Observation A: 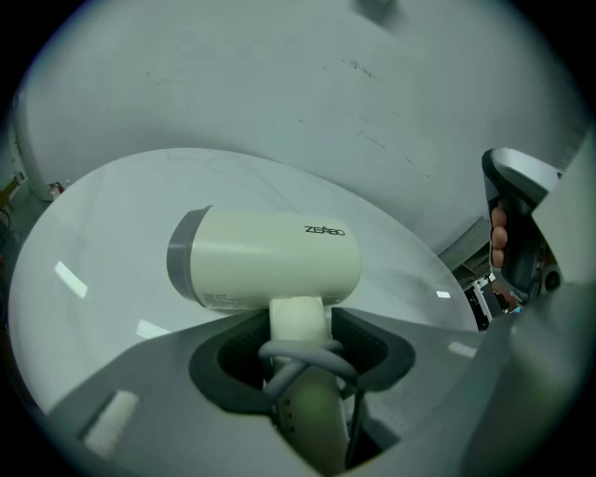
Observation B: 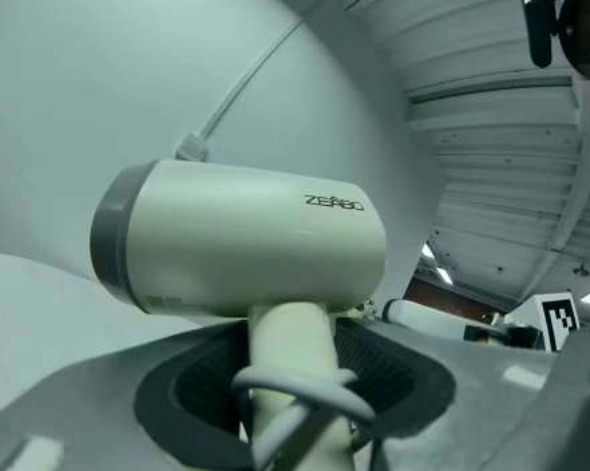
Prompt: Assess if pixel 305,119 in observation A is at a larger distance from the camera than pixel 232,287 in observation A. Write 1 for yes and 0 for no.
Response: 1

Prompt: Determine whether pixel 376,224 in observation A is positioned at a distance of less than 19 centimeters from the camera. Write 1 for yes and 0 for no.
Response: 0

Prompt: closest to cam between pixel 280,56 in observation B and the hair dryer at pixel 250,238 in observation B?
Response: hair dryer at pixel 250,238 in observation B

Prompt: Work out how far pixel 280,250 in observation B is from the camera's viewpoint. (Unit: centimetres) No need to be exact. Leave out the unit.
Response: 9

